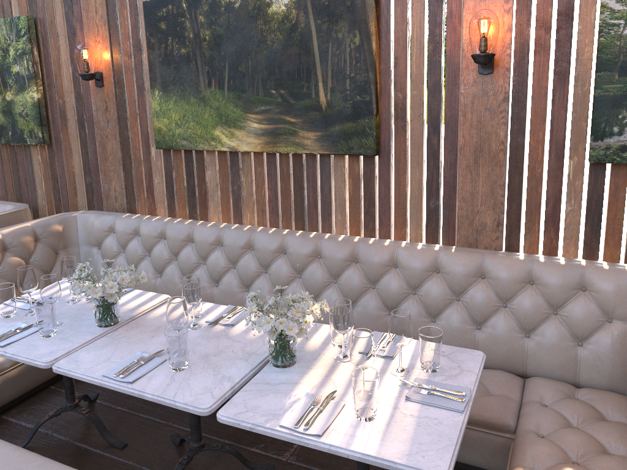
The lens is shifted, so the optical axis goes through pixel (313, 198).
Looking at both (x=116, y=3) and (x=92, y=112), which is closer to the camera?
(x=116, y=3)

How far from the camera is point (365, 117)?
3.11 m

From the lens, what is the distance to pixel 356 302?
3.14 metres

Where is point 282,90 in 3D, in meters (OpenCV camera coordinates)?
(-0.19, -0.66, 3.30)

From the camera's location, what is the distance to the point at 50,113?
4353 millimetres

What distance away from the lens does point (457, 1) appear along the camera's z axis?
9.31 feet

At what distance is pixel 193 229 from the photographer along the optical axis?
12.1 ft

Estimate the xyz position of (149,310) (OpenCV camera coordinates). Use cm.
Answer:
(-83, 57, 276)

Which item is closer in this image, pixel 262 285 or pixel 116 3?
pixel 262 285

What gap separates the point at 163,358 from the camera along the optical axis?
2.23m

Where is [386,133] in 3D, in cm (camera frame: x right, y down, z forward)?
(43, -38, 315)

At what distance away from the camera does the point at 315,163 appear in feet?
11.1

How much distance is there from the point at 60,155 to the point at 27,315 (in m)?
2.01

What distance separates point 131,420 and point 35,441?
18.6 inches

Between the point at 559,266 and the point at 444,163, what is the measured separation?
0.80 metres

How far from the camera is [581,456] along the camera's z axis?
215 cm

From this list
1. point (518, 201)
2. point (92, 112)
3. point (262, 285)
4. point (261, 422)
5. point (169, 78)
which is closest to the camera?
point (261, 422)

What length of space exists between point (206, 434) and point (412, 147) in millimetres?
1907

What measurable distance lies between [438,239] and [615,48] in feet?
4.31

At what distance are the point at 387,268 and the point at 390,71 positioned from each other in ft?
3.65

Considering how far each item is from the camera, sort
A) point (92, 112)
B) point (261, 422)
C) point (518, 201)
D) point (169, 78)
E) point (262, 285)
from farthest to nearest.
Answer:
point (92, 112) > point (169, 78) > point (262, 285) > point (518, 201) > point (261, 422)

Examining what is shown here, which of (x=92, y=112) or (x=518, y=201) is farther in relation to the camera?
(x=92, y=112)

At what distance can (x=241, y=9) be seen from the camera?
131 inches
